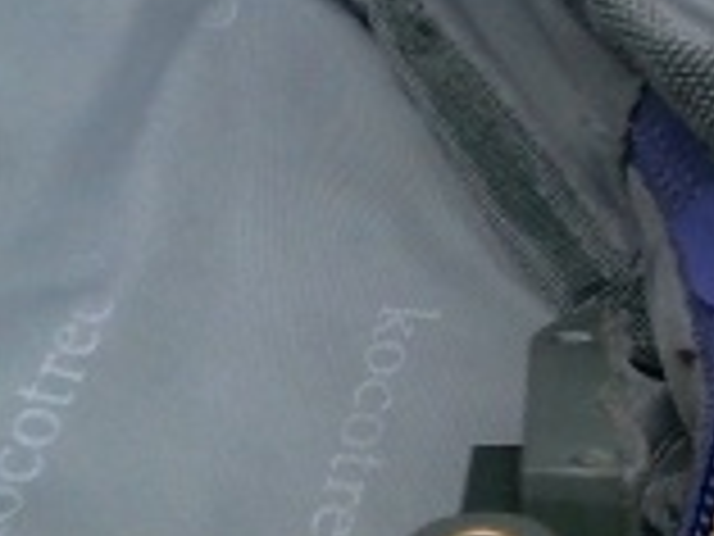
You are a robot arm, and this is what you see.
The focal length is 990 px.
What's the z-distance of the surface at (x=88, y=111) from the camera (centimeters)? Digits only.
16.9
Say the depth of the surface at (x=220, y=456). Answer in centimeters. Digits only.
12.3
Camera distance of the surface at (x=516, y=120) (centimeters)? Digits only.
12.0
distance camera the surface at (x=484, y=533)
Answer in centimeters. Digits only.
7.1
distance camera the surface at (x=397, y=88)
Answer in centimeters. Digits only.
14.5
What's the length of the vector from the surface at (x=484, y=533) to the surface at (x=507, y=120) (centimeters)? Digits only.
6.4
Range to the surface at (x=507, y=120) (centimeters)? Digits only.
12.2
